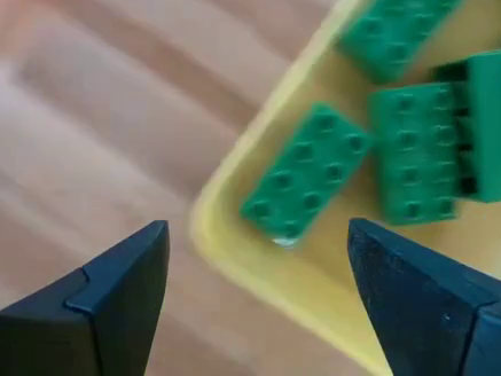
From the fingertips, how far forward (along the gripper axis) is the bright green block seen at (486, 76) in m? Answer: roughly 0.064 metres
If the gripper were to line up with the bright green block seen at (486, 76), would it shift left or right? Answer: right
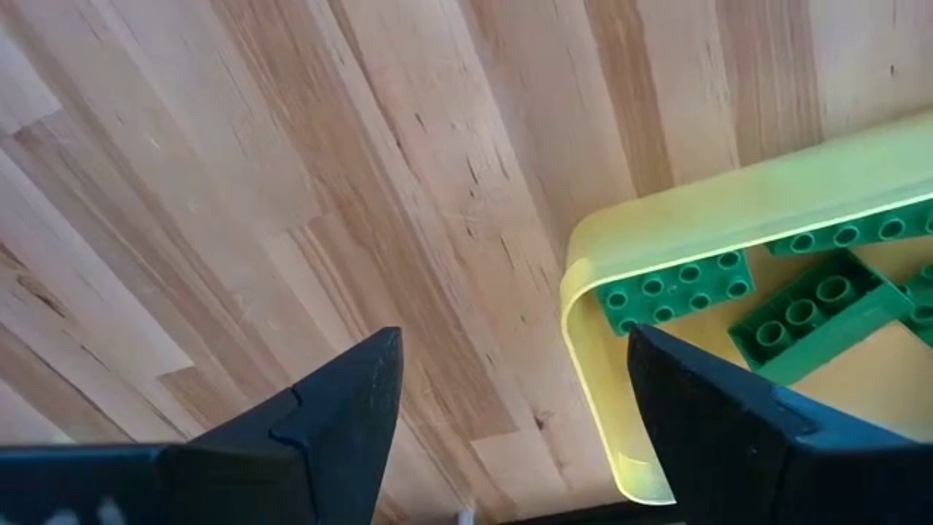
From the fingertips, how far forward (along the gripper axis) is the yellow bin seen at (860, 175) in m? Answer: roughly 0.064 metres
If the gripper were to line up with the bright green block seen at (901, 223), would it shift left or right? Answer: right
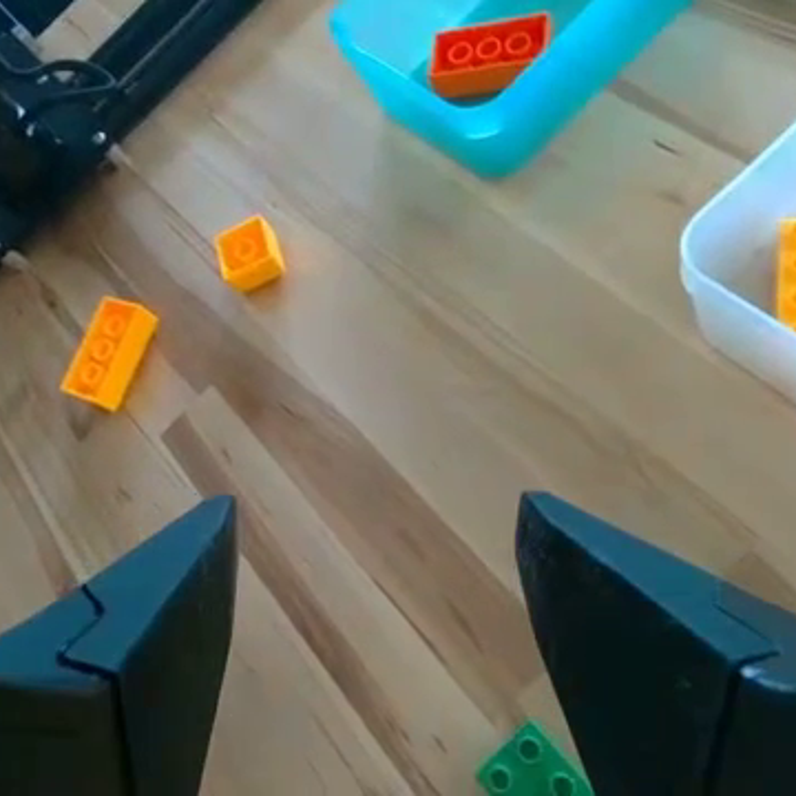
From the fingertips, how far forward (along the gripper axis) is the orange block seen at (246, 244) in m? Answer: roughly 0.329 metres
If the gripper were to line up with the green block seen at (520, 766), would it shift left or right? Answer: right
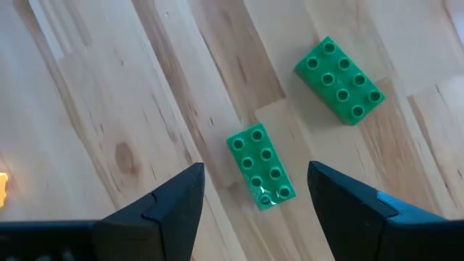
From the fingertips, how far forward (along the gripper axis) is the yellow block seen at (3, 189) in m? Answer: roughly 0.091 metres
If the gripper were to line up with the yellow block seen at (3, 189), would it shift left or right? Answer: left
